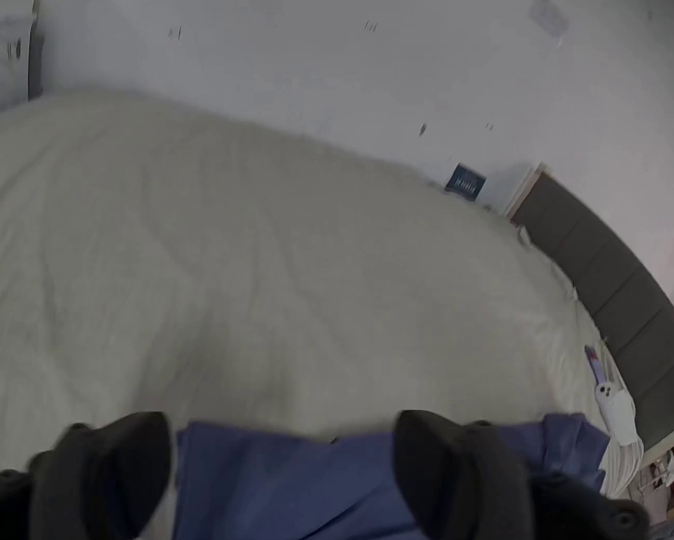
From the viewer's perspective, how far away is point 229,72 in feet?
2.747

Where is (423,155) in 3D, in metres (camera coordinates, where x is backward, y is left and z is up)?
(-1.135, -0.366, 0.461)

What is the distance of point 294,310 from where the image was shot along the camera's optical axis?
0.336 m

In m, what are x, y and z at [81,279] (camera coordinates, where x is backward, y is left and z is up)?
(-0.231, 0.267, -0.008)

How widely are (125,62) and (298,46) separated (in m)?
0.638

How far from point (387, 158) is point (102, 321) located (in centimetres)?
111.7

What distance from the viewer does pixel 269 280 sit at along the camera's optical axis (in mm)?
354

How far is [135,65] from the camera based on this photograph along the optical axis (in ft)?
2.399

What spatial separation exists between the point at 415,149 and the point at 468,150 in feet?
0.815

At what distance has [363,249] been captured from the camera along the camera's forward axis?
497 millimetres

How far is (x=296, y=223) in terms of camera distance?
472mm

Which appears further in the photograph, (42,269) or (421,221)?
(421,221)

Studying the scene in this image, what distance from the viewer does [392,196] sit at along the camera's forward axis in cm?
76.3

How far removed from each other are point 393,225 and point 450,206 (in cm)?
43.3

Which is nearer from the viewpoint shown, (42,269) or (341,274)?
(42,269)

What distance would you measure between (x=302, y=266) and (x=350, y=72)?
33.74 inches

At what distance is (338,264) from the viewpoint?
0.437m

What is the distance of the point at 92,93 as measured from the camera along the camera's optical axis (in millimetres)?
658

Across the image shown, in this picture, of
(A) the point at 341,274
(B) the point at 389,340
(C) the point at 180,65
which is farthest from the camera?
(C) the point at 180,65

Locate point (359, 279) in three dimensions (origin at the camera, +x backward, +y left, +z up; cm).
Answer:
(-43.2, -3.3, -1.4)

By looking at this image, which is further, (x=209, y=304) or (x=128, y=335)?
(x=209, y=304)

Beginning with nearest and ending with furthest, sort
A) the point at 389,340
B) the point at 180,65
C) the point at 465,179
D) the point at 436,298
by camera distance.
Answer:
the point at 389,340
the point at 436,298
the point at 180,65
the point at 465,179

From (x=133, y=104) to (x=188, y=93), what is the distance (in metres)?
0.249
